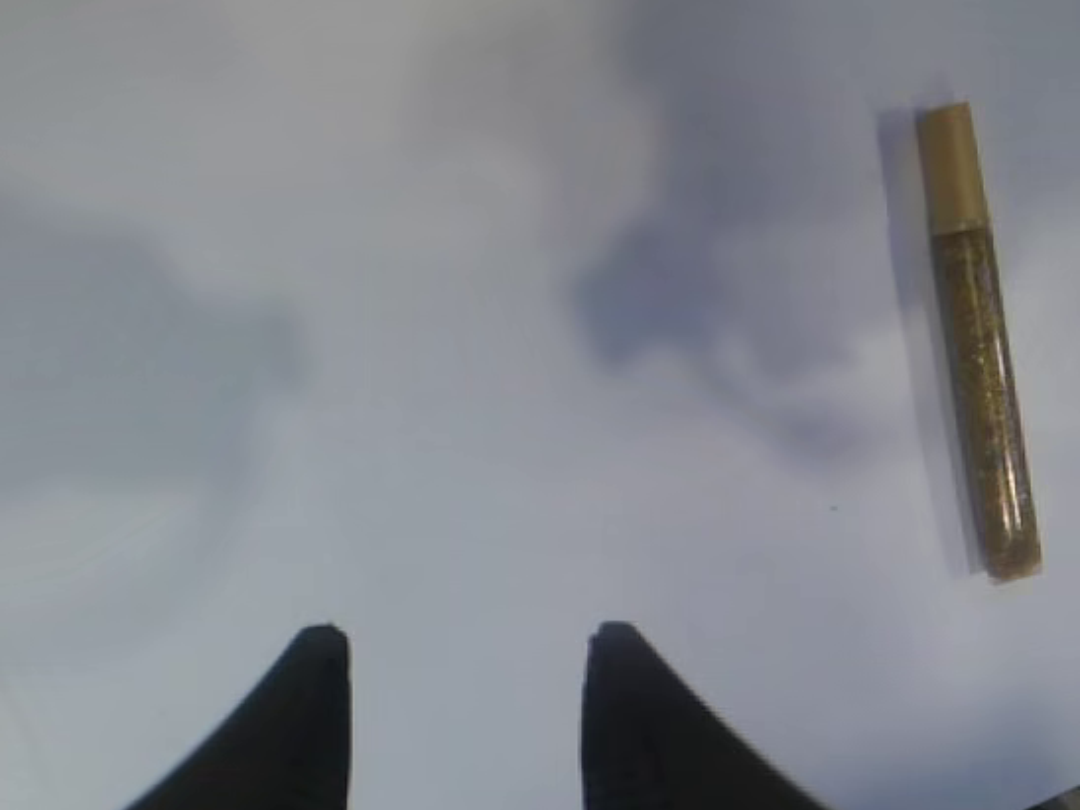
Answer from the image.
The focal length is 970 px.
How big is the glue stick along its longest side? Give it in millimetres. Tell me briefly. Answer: It measures roughly 127 millimetres.
